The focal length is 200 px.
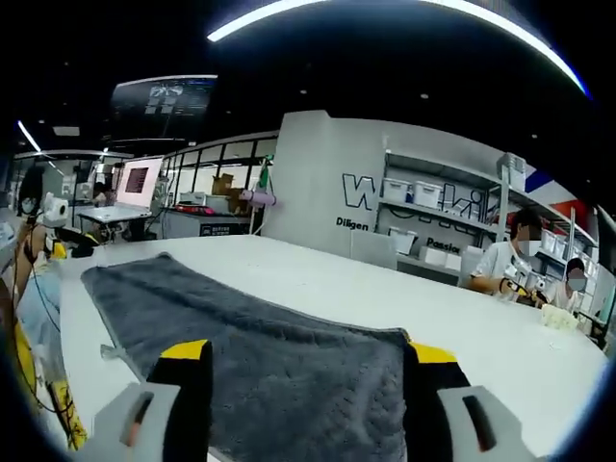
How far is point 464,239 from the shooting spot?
2032 millimetres

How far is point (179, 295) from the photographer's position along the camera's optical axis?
332mm

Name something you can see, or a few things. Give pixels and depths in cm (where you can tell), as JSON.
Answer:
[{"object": "towel", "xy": [260, 346], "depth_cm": 26.6}, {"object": "monitor", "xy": [138, 180]}]

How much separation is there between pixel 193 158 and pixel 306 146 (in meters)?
3.731

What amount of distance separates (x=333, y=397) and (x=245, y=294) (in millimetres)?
288

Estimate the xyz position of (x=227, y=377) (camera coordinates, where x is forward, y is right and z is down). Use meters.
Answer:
(0.192, -0.098, 0.156)

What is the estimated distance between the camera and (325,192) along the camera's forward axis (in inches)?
107.09

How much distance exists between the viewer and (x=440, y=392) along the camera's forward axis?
5.3 centimetres

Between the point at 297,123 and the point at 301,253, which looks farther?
the point at 297,123

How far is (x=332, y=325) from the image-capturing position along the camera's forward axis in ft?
1.189

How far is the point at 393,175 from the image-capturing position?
2.290m

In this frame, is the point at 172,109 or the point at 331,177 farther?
the point at 331,177

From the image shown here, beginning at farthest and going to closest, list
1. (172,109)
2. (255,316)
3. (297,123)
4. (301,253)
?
(297,123) > (301,253) > (172,109) > (255,316)

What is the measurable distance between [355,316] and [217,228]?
2.337 meters

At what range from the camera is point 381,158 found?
242.1 centimetres

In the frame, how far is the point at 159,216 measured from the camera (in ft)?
7.731

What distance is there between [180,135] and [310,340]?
82.9 cm

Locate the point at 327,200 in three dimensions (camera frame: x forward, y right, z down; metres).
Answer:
(2.717, 0.249, -0.636)
